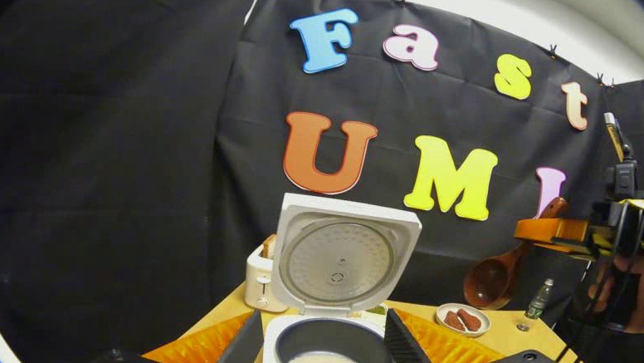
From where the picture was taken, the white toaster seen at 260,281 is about 56.5 cm away.
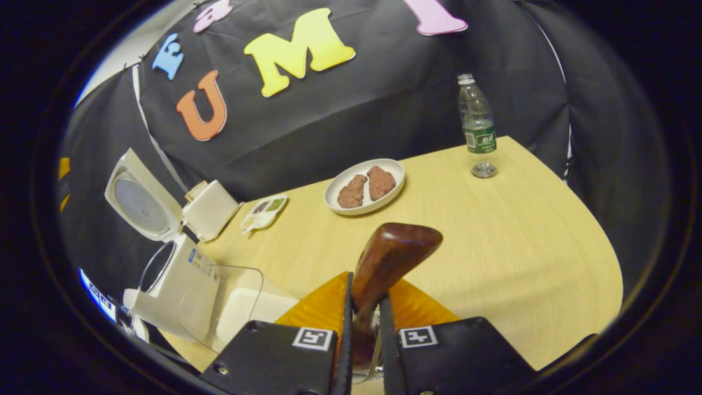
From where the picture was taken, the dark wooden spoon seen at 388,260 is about 7.8 cm away.
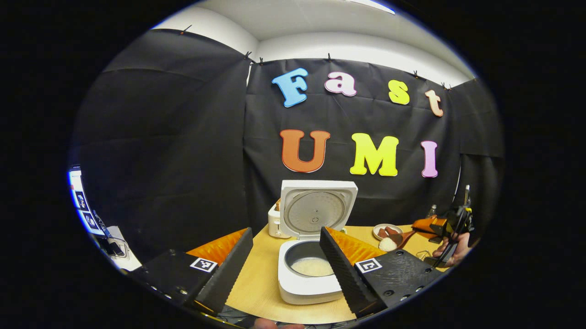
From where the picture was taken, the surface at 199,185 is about 64.4 cm away.
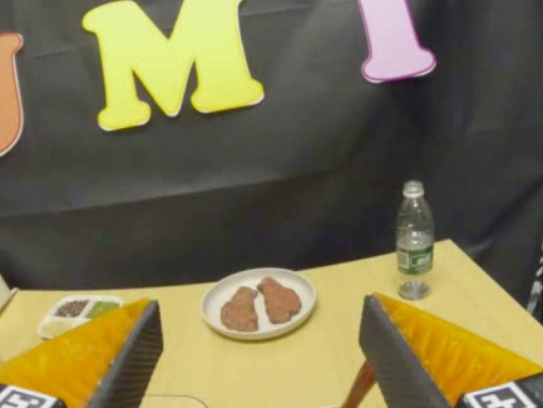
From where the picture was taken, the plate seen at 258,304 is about 69.2 cm away.
